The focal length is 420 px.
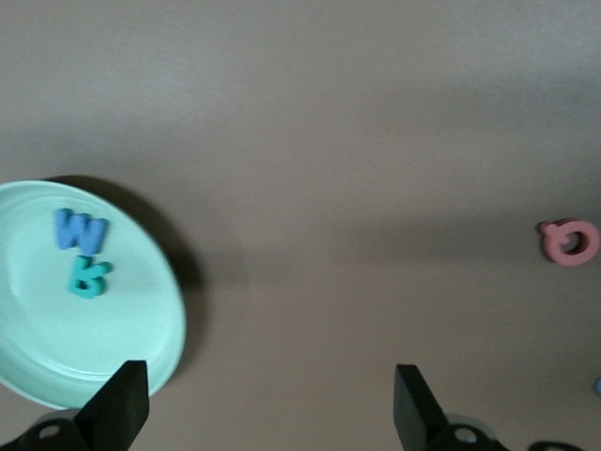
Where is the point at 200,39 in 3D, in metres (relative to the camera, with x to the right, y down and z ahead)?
(-0.067, -0.124, 0.278)

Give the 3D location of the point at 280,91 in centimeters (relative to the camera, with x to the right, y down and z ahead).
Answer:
(-1.4, -9.0, 28.2)

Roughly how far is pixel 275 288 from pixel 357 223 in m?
0.081

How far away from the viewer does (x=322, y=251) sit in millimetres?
312

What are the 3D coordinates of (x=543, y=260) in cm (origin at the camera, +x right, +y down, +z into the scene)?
(17.3, 2.5, 29.7)

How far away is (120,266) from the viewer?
1.077 ft

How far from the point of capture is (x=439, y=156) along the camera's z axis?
284mm

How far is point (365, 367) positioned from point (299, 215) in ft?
0.445

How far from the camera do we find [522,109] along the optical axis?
0.885ft

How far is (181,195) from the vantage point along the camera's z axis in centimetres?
31.1

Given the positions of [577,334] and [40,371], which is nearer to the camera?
[577,334]

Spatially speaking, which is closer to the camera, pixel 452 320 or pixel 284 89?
pixel 284 89

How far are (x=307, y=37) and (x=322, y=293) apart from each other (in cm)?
18.2

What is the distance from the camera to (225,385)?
14.02 inches

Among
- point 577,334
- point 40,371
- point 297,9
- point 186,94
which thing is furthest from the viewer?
point 40,371

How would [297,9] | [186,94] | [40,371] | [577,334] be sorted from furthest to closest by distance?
[40,371] > [577,334] > [186,94] > [297,9]

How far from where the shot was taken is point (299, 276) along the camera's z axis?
319mm

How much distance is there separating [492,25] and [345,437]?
332mm

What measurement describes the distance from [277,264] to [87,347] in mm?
184

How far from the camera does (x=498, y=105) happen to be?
0.271 meters

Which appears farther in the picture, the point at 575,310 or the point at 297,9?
the point at 575,310

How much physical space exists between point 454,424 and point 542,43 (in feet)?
0.810

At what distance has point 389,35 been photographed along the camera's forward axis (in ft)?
0.871
